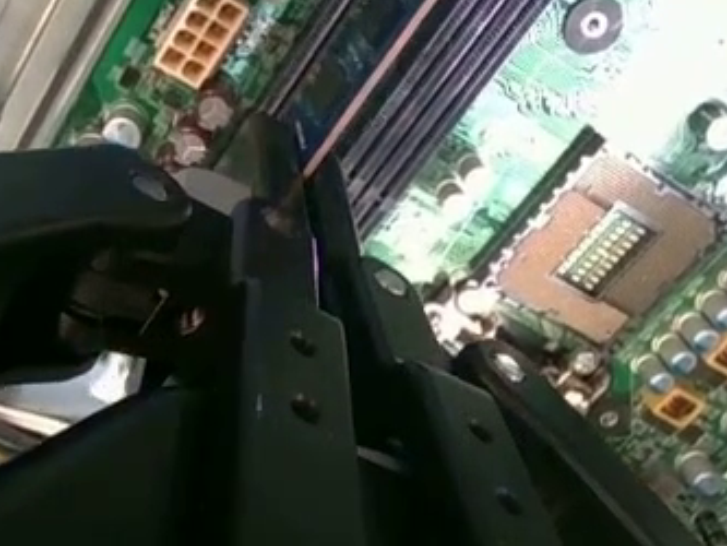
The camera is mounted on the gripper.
Between the surface at (555, 376) and the surface at (149, 101), the object deeper in the scene is the surface at (555, 376).
The surface at (70, 507) appears at a camera distance of 2.7 inches.
The surface at (5, 263) sits 3.4 inches from the camera.
The range from the camera to the surface at (501, 485) is 3.5 inches.
In camera coordinates, the surface at (193, 1) has a depth of 5.8 inches.
The depth at the surface at (701, 516) is 10.2 inches.
The vector from the surface at (70, 507) to the surface at (701, 516) has a length of 9.0 inches.
